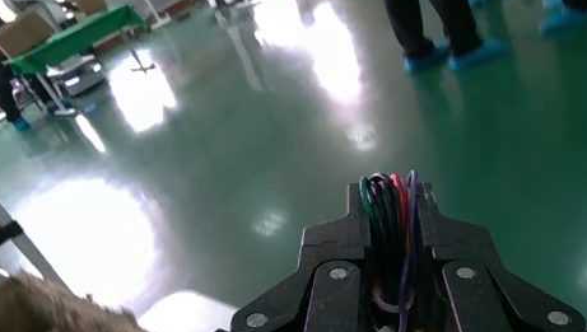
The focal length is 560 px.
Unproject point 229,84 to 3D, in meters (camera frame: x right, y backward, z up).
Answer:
(-0.425, -3.929, 0.556)

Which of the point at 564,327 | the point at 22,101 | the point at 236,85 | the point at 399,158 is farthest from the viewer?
the point at 22,101

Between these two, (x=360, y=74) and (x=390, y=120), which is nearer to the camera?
(x=390, y=120)

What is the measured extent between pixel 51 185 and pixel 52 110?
1.906 meters

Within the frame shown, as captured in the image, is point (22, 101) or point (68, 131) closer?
point (68, 131)

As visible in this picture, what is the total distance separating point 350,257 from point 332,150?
2417mm

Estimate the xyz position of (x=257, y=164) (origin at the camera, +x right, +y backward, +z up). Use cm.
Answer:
(-16.3, -270.3, 0.3)

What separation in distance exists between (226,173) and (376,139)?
762mm

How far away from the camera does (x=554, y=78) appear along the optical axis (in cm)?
230.7

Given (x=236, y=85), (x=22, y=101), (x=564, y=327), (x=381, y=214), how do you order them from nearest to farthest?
(x=564, y=327)
(x=381, y=214)
(x=236, y=85)
(x=22, y=101)

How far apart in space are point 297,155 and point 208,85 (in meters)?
1.683

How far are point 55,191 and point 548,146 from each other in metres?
2.763

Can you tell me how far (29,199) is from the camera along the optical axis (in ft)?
11.417

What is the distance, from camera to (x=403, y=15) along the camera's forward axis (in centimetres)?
281.9

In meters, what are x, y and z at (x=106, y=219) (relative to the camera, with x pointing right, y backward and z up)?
(-0.911, -2.829, -0.267)

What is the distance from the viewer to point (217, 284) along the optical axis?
6.557 feet

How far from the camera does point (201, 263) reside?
2.147 metres

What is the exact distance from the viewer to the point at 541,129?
2023mm

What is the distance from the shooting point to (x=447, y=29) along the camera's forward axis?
2.736m

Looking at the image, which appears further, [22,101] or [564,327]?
[22,101]

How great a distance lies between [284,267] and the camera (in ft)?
6.291

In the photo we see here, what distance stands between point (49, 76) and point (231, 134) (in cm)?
294.8

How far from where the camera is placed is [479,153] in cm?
205.4
